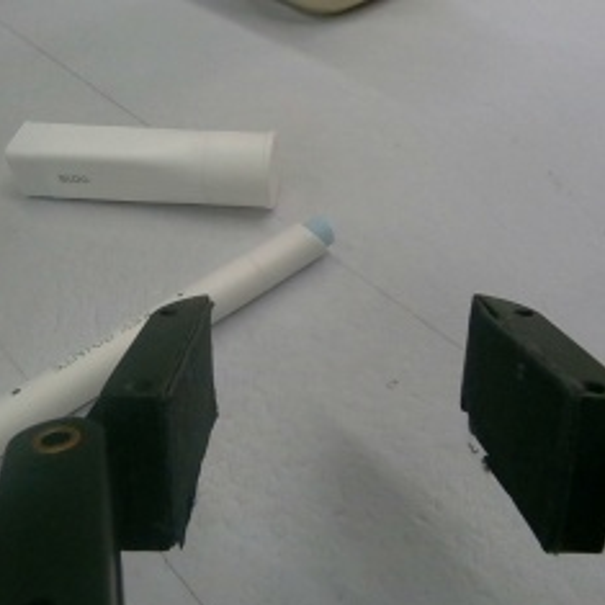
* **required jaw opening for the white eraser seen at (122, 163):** 2 cm
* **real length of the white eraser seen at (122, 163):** 9 cm
